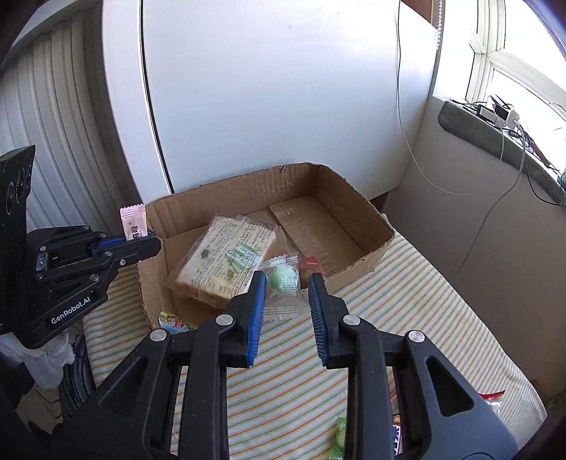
- Which one is closer up, the point at 291,338 or the point at 289,172?
- the point at 291,338
- In three-dimensional space, how far apart are the point at 227,207 and the point at 289,172? In cm, please.
- ~10.0 centimetres
- Compared to the point at 161,89, how much farther from the lens is the point at 274,165? In cm, please.
- ~15.4 centimetres
- So how much further back is the point at 227,207 than the point at 311,258, then? In cm, please.
- ~4.8 centimetres
- what depth is the point at 382,251 at
In cm, please.
- ~21.4 centimetres
- Find the real distance, not the image one, between the point at 274,165 and the point at 311,258. In cm, please.
- ~15.5 centimetres
- Length of the straight line joining the point at 291,338 and the point at 382,251? In cm, please.
- ~13.0 centimetres
